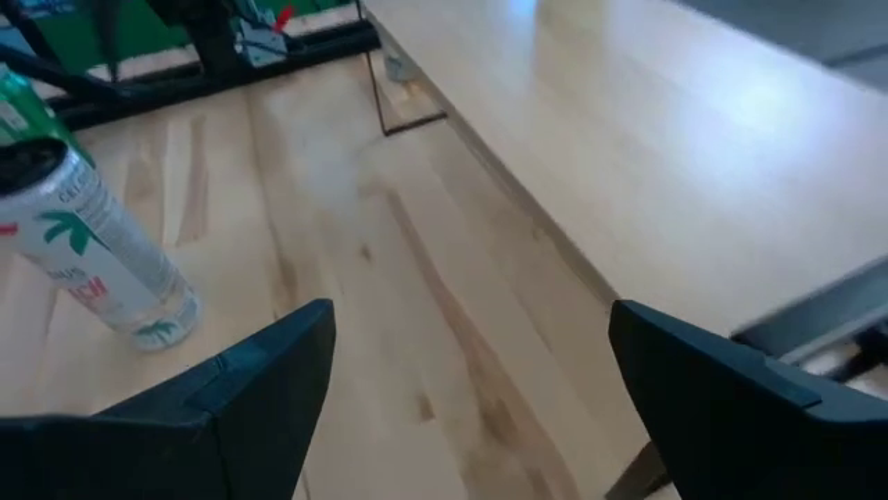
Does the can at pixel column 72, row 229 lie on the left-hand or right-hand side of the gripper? Left, that's it.
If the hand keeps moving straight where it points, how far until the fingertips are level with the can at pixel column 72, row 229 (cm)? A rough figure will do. Around 13 cm to go.
